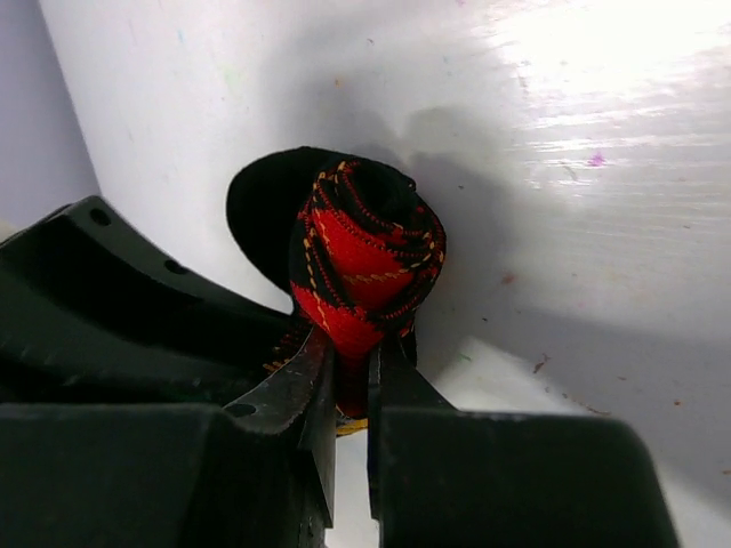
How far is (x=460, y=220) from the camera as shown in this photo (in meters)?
0.138

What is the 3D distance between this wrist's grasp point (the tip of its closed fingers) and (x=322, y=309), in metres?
0.032

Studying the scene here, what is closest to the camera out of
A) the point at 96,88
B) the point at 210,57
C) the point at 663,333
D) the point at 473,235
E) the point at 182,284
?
the point at 663,333

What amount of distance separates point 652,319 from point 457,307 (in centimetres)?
6.0

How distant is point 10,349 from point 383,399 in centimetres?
10.8

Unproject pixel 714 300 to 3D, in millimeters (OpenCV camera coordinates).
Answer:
(71, 6, 93)

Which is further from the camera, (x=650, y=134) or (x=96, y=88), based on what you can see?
(x=96, y=88)

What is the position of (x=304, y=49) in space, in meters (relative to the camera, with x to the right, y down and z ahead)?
(-0.027, -0.085, 0.170)

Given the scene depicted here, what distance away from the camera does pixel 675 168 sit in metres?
0.091

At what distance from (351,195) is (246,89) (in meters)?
0.127

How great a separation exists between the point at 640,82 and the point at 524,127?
28 millimetres

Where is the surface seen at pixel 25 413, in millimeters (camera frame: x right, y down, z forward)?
(-27, 11, 34)

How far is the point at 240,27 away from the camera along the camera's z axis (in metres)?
0.199

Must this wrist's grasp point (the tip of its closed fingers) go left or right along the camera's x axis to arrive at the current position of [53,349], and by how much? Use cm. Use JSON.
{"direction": "left", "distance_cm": 8.6}

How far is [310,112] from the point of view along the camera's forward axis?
17.9cm

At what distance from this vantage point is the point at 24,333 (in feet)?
0.408

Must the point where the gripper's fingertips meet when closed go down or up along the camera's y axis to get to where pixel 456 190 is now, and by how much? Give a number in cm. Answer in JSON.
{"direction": "up", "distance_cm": 4.3}

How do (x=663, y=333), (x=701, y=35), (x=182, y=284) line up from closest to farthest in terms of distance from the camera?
(x=701, y=35), (x=663, y=333), (x=182, y=284)

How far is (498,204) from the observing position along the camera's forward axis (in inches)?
4.96

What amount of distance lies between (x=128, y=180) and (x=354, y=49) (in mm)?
385

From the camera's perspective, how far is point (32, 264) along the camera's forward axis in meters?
0.144

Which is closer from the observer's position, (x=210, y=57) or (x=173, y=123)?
(x=210, y=57)

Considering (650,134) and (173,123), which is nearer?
(650,134)

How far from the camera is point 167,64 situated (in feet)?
0.904

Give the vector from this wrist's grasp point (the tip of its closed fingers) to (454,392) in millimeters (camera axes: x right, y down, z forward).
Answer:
(35, 26, 17)

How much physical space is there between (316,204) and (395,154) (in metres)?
0.044

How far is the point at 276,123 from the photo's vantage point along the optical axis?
20.1 cm
